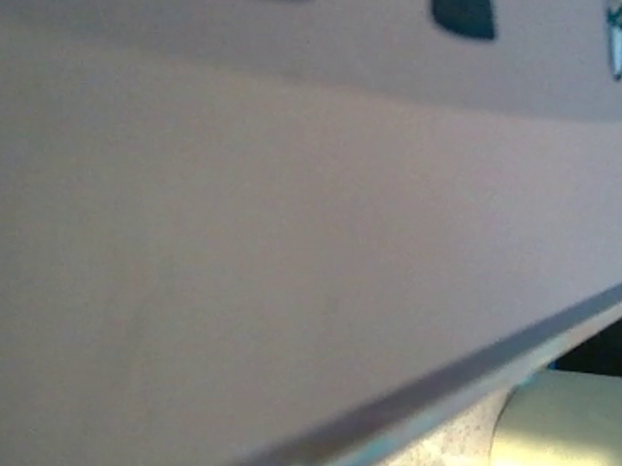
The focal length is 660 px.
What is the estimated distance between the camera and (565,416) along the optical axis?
410mm

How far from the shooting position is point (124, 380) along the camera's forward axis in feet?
0.178

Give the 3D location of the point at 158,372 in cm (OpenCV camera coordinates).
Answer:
(-1.3, 1.2, 5.7)

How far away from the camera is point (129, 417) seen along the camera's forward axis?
5.4 centimetres

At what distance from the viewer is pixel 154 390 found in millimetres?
56

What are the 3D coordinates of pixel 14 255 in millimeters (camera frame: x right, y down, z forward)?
(-22, 2, 49)

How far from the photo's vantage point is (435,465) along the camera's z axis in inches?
12.98

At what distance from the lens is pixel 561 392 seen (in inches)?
17.19

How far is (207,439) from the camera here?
0.060 m

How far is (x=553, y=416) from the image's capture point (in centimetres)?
41.2

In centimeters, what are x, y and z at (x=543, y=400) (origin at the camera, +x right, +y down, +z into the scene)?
(15.5, 11.2, 43.0)

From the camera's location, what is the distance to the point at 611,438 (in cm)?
38.5
